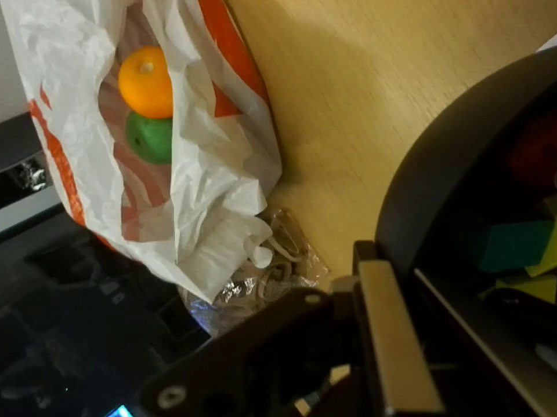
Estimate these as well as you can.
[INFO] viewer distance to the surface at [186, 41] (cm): 36
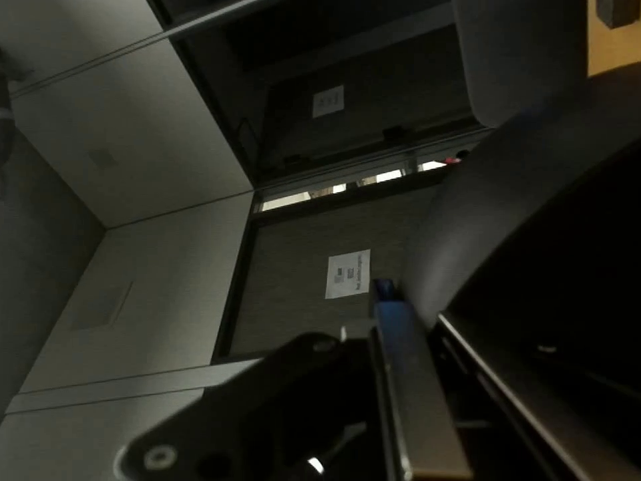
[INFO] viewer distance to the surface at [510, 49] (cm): 116
